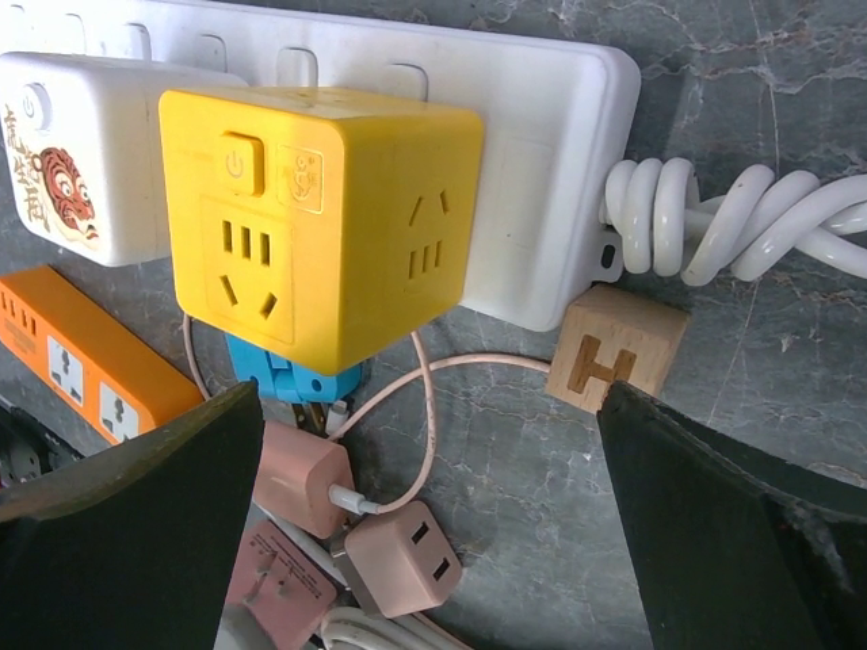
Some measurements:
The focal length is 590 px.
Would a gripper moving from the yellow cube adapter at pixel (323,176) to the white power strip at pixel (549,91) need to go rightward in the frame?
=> yes
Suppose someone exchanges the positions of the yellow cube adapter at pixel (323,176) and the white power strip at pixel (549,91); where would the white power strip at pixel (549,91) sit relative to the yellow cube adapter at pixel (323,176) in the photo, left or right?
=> left
